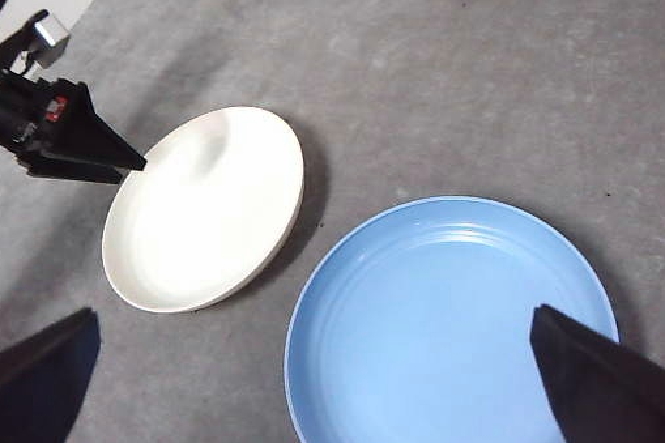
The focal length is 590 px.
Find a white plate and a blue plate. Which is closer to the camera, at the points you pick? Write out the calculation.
White plate: pixel (197, 221), depth ≈ 51.9 cm
Blue plate: pixel (416, 395), depth ≈ 35.9 cm
Comparison: 35.9 < 51.9
Closer to the camera: blue plate
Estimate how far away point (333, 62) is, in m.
0.565
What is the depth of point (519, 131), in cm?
43.5
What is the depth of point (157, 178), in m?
0.559
